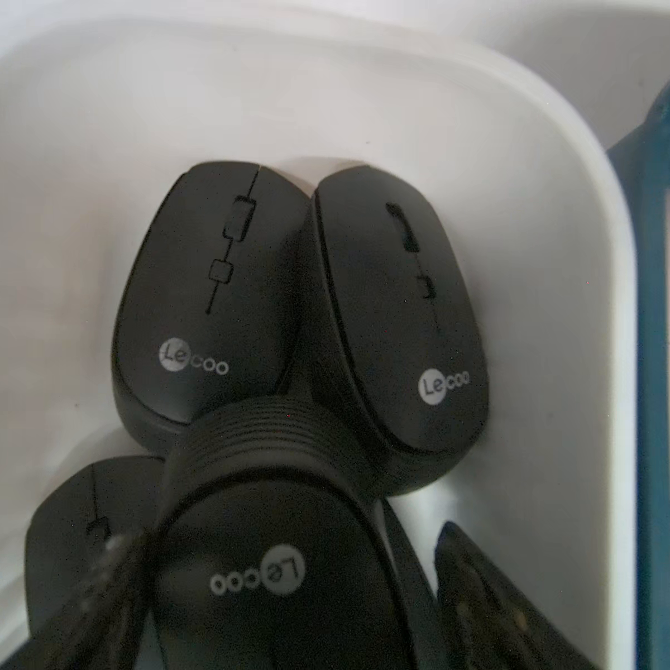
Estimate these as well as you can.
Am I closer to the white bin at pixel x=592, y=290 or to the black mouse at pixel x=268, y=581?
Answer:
In the comparison of the white bin at pixel x=592, y=290 and the black mouse at pixel x=268, y=581, the gripper's nearest is the black mouse.
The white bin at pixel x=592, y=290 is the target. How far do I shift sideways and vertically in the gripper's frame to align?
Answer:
The sideways and vertical offset from the gripper's axis to the white bin at pixel x=592, y=290 is 7.0 cm right and 5.6 cm up.
